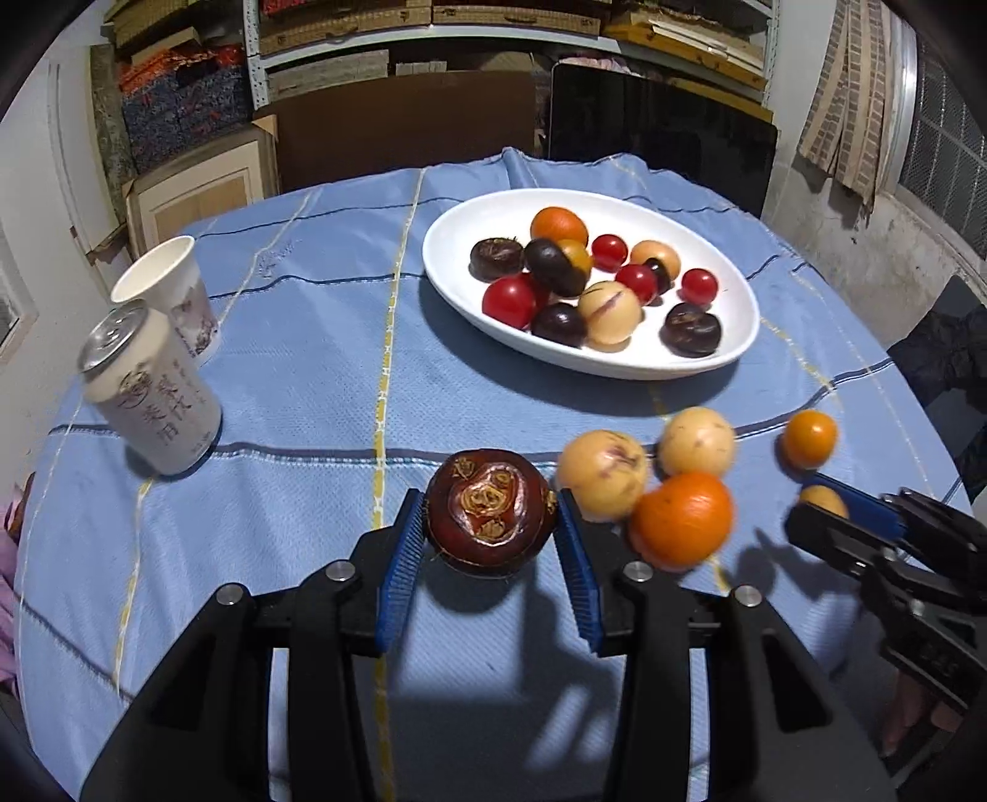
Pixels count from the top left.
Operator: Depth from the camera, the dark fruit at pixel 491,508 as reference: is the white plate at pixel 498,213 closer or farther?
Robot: Farther.
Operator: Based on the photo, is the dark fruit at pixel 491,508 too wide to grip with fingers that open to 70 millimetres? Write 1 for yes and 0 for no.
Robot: 0
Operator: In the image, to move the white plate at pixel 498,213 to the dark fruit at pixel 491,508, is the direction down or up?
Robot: Down.
